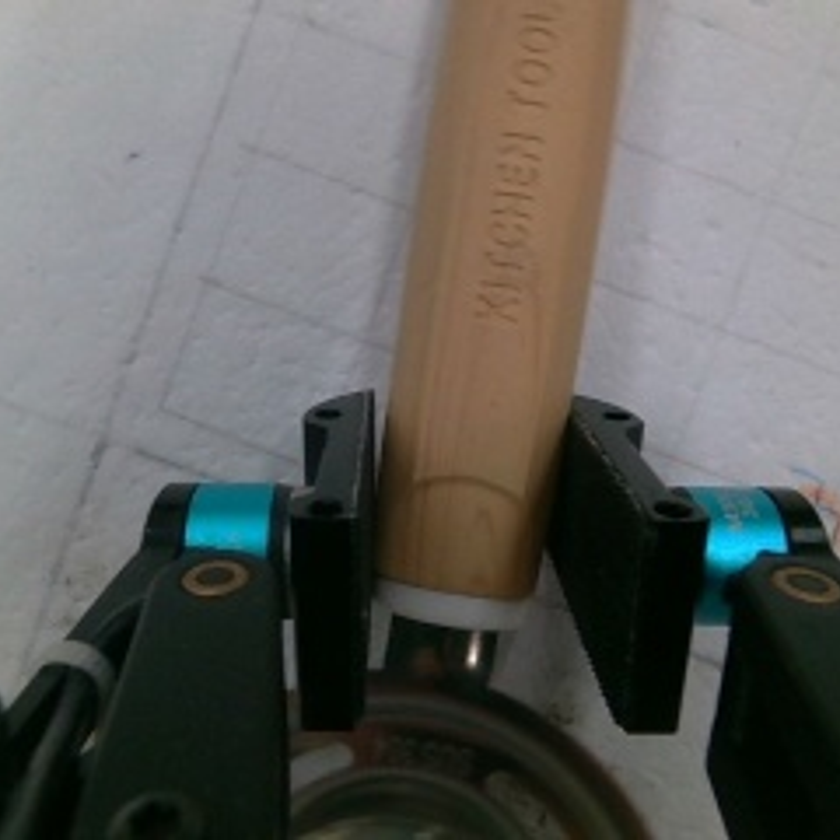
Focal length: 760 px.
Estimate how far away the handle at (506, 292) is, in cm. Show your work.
Actual size ≈ 1.9 cm
Edge pixels: (408, 277), (585, 305)
Size in pixels = √((585 − 408)² + (305 − 277)²) = 179 px
Depth = focal length × actual size ÷ size in pixels = 760 × 1.9 ÷ 179 = 8.1 cm
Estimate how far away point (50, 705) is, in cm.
6.1
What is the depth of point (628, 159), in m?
0.106
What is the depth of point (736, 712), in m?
0.067
